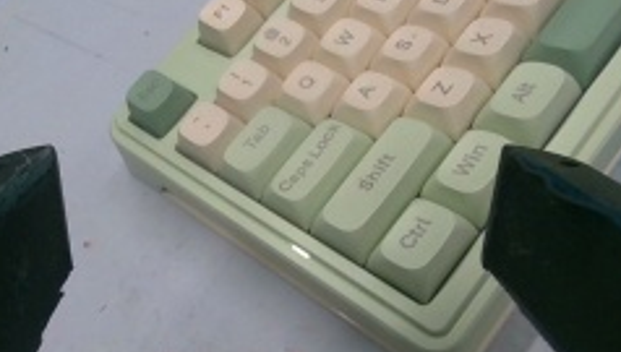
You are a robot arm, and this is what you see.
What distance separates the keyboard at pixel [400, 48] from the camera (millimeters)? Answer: 171 millimeters.
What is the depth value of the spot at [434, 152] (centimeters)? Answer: I'd estimate 15 centimeters.
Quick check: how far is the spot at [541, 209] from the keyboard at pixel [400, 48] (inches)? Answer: Somewhere around 4 inches.
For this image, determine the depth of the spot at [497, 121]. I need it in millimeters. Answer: The depth is 149 millimeters.
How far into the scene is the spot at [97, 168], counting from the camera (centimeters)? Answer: I'd say 23 centimeters.
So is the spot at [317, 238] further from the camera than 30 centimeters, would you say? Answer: No.
